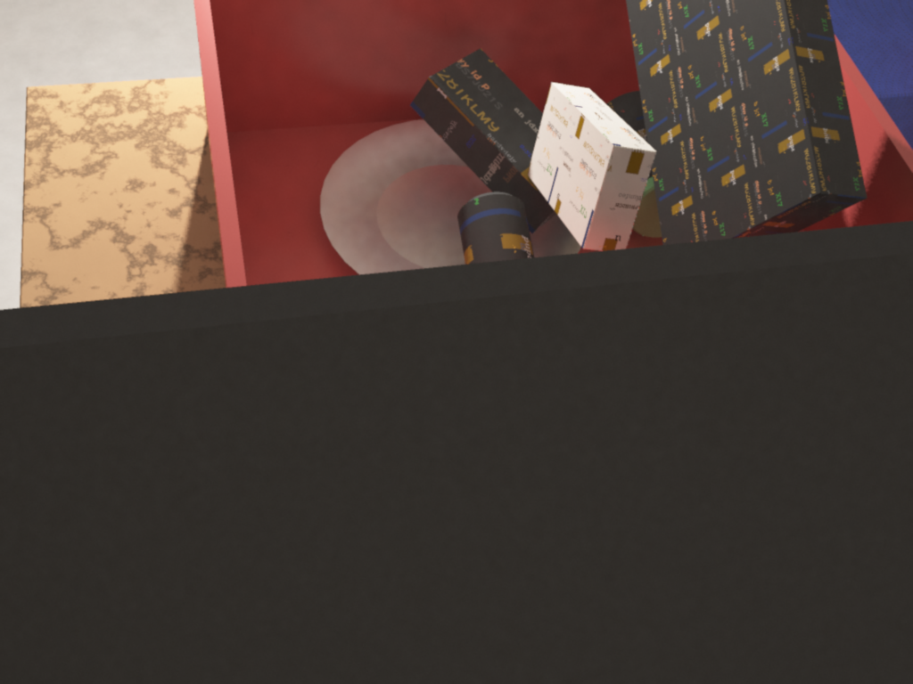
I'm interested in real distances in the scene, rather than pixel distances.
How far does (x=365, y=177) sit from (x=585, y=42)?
0.274 metres

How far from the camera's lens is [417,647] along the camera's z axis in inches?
30.02

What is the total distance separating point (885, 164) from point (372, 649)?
622 mm

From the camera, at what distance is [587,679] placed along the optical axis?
890mm

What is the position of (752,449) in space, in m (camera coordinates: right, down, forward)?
(0.171, 0.062, 0.637)

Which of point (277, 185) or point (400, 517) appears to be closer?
point (400, 517)

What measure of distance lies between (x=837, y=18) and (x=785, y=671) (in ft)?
6.397

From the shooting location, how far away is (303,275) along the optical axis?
40.70 inches

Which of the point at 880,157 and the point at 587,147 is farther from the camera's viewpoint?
the point at 880,157

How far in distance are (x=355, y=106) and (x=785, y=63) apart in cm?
46.2

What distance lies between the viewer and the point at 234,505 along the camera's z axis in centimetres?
56.4

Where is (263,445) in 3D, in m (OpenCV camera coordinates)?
(-0.092, 0.050, 0.527)

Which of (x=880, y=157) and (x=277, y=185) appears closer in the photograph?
(x=880, y=157)

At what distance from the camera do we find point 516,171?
1.022 metres

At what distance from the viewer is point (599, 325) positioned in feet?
1.667

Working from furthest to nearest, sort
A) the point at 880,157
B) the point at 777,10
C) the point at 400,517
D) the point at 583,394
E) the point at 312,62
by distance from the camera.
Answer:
the point at 312,62, the point at 880,157, the point at 777,10, the point at 400,517, the point at 583,394

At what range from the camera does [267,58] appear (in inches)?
42.68

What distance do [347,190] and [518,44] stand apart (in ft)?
0.777

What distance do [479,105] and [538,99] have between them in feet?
0.588

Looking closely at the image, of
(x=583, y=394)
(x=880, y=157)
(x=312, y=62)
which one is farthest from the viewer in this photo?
(x=312, y=62)

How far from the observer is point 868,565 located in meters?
0.823

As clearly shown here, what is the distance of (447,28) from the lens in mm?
1101

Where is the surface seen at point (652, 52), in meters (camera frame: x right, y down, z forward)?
(0.183, -0.271, 1.030)
